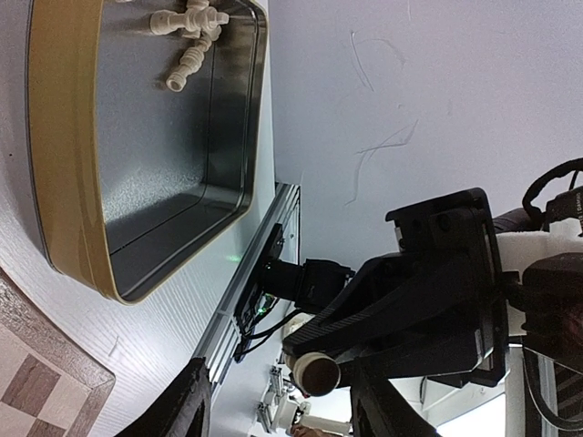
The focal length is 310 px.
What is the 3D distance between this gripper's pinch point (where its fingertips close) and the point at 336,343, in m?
0.024

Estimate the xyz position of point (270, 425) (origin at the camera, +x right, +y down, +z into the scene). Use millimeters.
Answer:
(-43, 701, 859)

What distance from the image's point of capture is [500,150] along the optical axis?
428mm

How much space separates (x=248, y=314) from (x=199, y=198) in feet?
0.792

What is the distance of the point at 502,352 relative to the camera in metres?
0.116

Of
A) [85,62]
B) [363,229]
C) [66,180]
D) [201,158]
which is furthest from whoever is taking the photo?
[363,229]

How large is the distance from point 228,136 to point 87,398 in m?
0.242

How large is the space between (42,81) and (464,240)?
197 millimetres

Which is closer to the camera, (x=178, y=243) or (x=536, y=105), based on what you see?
(x=178, y=243)

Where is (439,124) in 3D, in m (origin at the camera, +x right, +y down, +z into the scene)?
(0.248, -0.141, 0.436)

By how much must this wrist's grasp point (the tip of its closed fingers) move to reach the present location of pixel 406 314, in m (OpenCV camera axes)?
(0.048, -0.014, 0.015)

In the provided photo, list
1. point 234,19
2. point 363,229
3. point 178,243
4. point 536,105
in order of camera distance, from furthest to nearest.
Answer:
point 363,229
point 536,105
point 234,19
point 178,243

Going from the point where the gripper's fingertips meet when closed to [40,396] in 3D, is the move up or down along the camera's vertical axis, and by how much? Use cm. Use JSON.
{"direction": "down", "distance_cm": 4.5}

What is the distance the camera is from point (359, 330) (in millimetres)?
107

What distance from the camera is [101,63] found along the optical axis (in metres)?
0.147

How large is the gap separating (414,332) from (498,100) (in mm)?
431

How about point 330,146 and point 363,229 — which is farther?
point 363,229

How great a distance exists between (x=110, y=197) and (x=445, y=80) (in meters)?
0.448

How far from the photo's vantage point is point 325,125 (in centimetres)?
49.7

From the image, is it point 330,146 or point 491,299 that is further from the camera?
point 330,146

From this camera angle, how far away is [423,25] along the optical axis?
1.128 feet

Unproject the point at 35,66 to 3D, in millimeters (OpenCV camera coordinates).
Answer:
(-113, -67, 100)

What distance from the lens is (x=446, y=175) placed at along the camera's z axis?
1.622ft

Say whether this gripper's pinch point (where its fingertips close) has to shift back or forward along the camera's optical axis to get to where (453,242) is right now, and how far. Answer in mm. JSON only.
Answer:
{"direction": "forward", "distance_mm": 27}

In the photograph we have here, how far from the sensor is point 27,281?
126mm

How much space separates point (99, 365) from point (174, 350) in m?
0.152

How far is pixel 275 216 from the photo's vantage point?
0.559 m
